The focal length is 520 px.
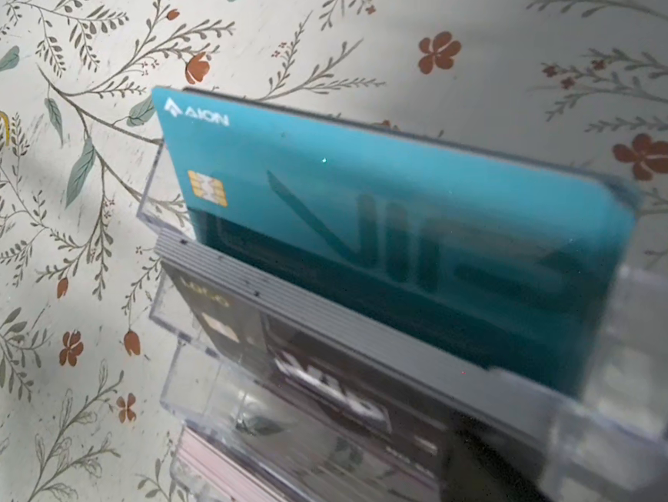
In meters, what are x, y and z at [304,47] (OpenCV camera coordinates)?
(-0.014, -0.089, 0.239)

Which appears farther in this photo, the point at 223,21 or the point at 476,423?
the point at 223,21

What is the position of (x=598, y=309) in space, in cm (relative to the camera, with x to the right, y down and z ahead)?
(3.8, 0.7, 9.6)

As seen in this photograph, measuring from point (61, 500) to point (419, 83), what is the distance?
0.767 ft

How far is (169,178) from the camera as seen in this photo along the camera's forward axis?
0.249m

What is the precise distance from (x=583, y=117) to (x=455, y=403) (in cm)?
13.4

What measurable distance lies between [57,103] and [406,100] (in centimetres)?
21.2

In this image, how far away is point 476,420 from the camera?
10.2cm

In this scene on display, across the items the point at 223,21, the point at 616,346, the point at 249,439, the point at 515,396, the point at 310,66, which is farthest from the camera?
the point at 223,21

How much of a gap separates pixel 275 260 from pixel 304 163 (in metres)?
0.035

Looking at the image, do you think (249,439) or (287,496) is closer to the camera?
(287,496)

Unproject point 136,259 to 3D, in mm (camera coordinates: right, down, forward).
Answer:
(-98, 5, 245)

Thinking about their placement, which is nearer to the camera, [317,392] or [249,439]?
[317,392]

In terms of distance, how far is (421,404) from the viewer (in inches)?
4.31

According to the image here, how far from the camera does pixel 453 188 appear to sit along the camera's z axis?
3.54 inches

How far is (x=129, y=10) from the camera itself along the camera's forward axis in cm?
28.2

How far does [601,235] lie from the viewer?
84mm

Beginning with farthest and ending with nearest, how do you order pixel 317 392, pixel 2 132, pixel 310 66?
pixel 2 132
pixel 310 66
pixel 317 392

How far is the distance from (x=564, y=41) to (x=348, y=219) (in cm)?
14.1

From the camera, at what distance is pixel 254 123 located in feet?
0.332

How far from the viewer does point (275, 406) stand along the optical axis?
0.213m

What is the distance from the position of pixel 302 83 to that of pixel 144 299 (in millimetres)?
121

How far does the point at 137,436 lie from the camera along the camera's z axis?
0.747ft
